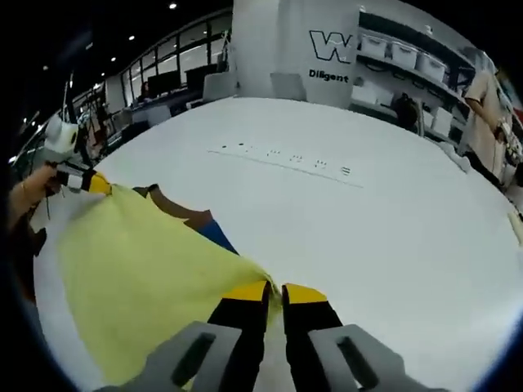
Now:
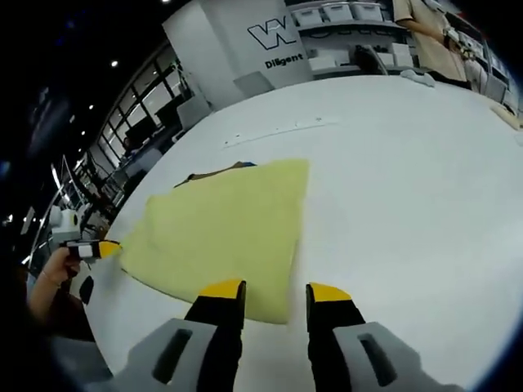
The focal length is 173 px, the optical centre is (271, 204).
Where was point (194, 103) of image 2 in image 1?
[223, 78]
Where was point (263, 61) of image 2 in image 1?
[308, 68]
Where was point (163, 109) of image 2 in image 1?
[193, 71]
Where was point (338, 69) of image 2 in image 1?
[376, 107]
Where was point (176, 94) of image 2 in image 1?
[212, 62]
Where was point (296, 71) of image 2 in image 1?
[335, 92]
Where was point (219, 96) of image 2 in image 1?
[250, 83]
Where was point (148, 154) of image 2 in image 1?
[158, 109]
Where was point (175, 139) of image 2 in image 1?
[189, 105]
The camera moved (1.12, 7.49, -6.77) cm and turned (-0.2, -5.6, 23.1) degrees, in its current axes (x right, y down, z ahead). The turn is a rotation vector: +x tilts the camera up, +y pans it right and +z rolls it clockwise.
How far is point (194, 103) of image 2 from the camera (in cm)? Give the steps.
Same point in image 1: (223, 78)
Lens distortion: too large to triangulate
Depth by eye: about 179.1 cm
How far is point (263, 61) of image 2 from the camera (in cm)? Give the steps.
Same point in image 1: (308, 68)
Lens distortion: too large to triangulate
Depth by eye: about 177.9 cm
